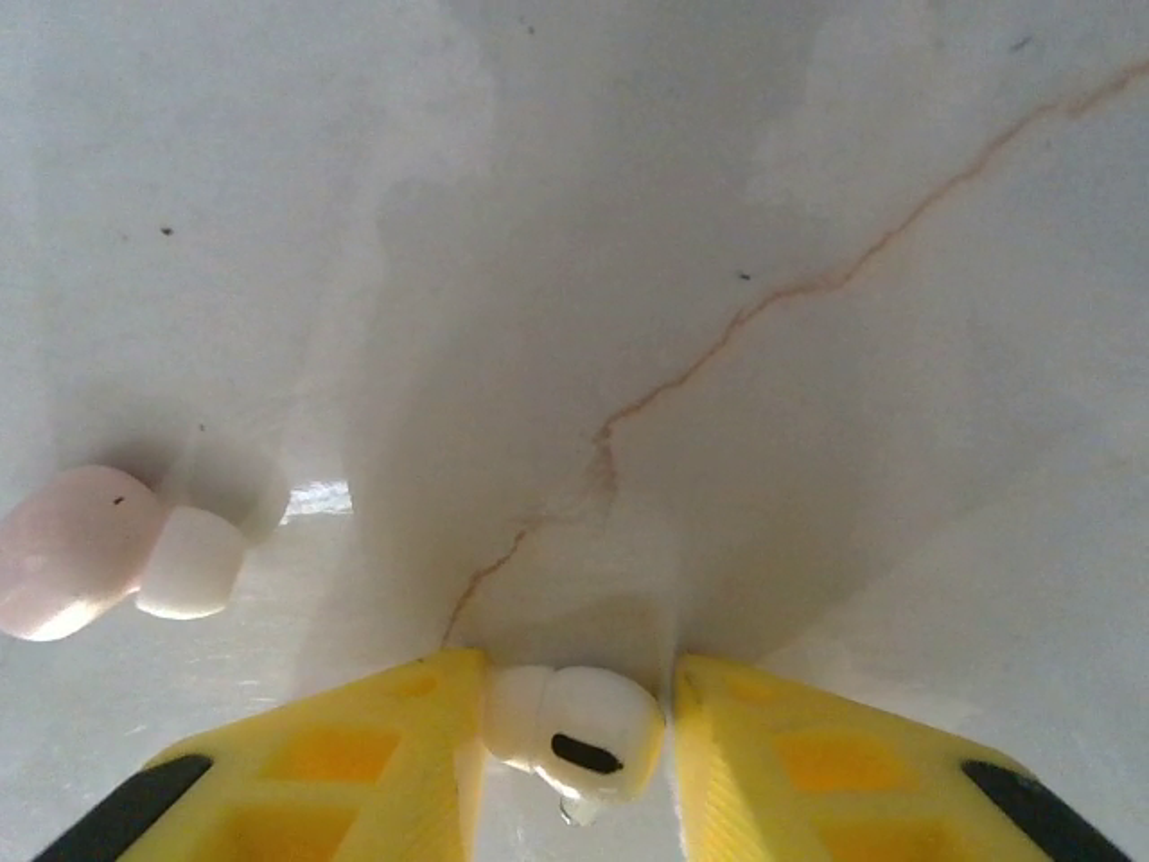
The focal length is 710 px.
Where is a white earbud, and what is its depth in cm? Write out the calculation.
Location: (575, 728)
Edges: (504, 668), (644, 784)
Size in the image = √((644 − 504)² + (784 − 668)²) = 182 px
True size ≈ 2.1 cm
Depth = focal length × true size / size in the image = 710 × 2.1 / 182 = 8.2 cm
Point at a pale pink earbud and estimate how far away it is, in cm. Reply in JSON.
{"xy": [81, 571], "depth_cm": 7.1}
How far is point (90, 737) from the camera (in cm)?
10.4
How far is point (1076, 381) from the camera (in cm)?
6.5
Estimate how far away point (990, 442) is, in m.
0.069
